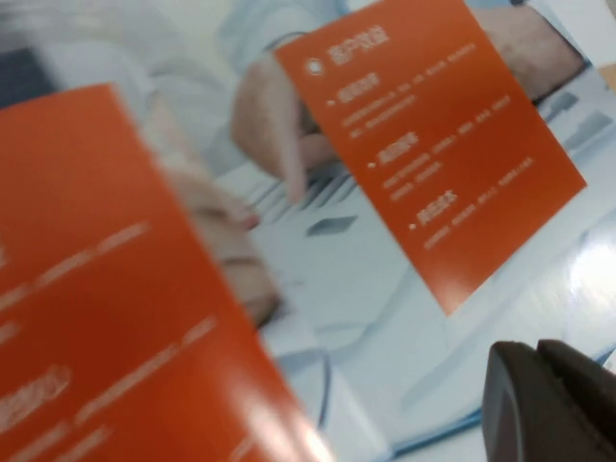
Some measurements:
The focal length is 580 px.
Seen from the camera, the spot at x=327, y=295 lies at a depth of 22 cm.
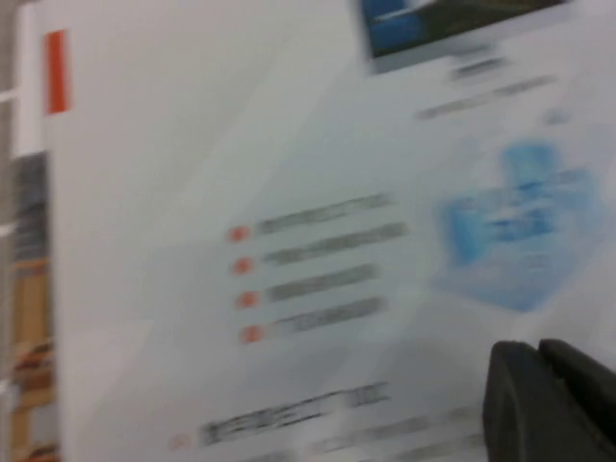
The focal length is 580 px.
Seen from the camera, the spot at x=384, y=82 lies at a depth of 15 cm.
